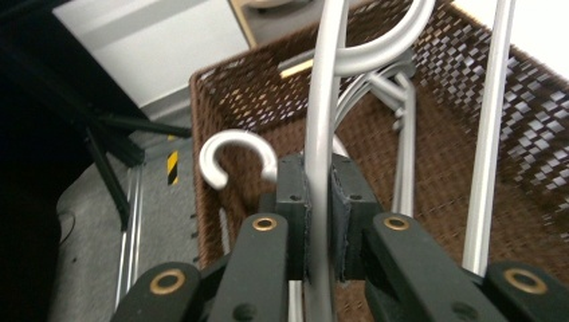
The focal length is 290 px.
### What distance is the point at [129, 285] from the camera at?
39.3 inches.

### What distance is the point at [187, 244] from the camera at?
40.6 inches.

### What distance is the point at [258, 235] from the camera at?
2.7 inches.

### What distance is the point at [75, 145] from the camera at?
45.5 inches.

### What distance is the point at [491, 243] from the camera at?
9.6 inches.

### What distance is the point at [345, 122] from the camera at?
14.3 inches.

